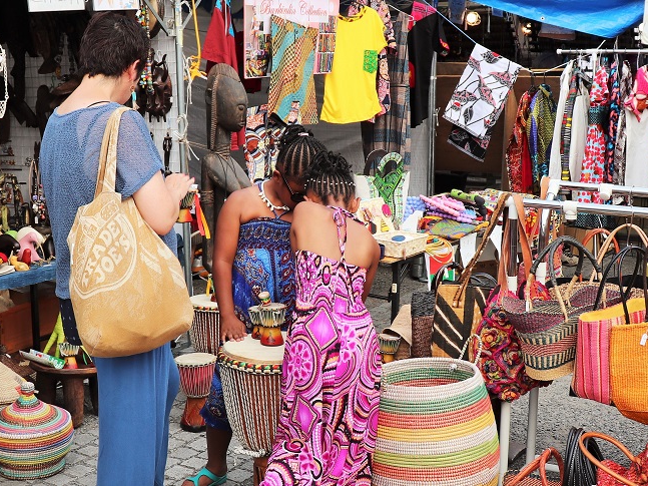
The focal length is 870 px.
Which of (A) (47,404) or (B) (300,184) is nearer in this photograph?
(B) (300,184)

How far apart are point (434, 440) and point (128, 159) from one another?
146 centimetres

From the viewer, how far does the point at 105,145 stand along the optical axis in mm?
2777

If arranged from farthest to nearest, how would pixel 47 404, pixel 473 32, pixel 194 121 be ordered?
pixel 473 32 → pixel 194 121 → pixel 47 404

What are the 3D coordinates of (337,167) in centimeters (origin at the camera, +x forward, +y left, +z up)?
(348, -5, 30)

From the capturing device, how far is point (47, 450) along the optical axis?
4.15 m

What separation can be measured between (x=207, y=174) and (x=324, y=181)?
6.06 feet

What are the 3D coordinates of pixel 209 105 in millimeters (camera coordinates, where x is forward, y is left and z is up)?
(5078, 667, 802)

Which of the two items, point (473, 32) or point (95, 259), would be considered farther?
point (473, 32)

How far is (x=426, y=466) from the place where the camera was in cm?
317

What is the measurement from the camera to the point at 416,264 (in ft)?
28.1

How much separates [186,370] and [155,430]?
1630mm

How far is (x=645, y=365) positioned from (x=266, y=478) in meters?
1.45

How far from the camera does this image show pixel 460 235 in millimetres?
6432

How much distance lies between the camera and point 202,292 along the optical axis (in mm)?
7774

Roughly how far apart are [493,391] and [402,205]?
3.22 m

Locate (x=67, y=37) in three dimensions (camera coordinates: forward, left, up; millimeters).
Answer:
(5997, 1777, 1423)

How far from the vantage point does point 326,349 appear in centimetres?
327

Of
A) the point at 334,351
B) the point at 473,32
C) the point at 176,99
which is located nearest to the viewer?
the point at 334,351

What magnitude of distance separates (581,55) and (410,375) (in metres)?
5.00

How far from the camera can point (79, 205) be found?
2.92 metres

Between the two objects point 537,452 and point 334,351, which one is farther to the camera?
point 537,452

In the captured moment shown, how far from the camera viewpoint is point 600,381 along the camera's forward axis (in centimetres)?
290
